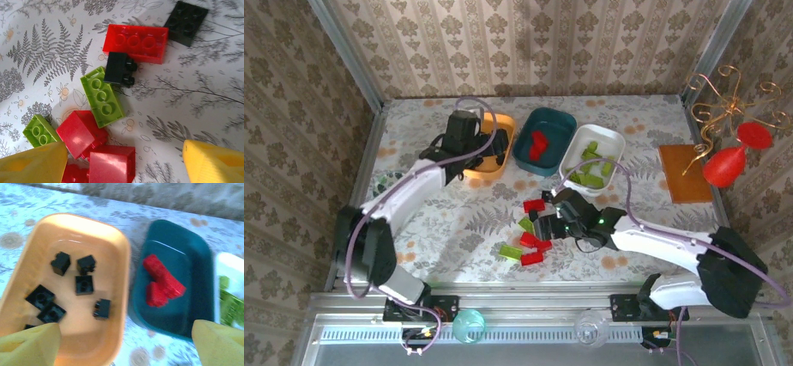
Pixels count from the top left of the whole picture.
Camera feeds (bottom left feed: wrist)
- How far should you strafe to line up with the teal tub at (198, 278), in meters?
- Right: 0.171 meters.
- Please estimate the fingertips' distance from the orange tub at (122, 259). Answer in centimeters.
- 20.5 centimeters.
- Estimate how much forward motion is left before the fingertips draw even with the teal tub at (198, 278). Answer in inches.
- 9.2 inches.
